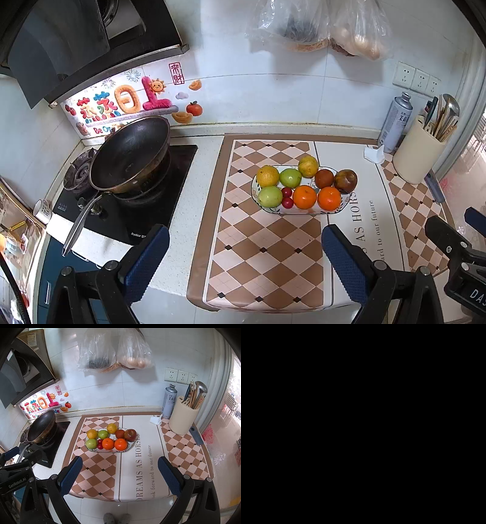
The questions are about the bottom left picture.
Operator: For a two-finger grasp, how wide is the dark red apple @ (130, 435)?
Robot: 0.062 m
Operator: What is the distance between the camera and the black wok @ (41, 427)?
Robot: 0.572 m
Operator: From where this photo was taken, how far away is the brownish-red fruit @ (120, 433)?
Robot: 0.489 m
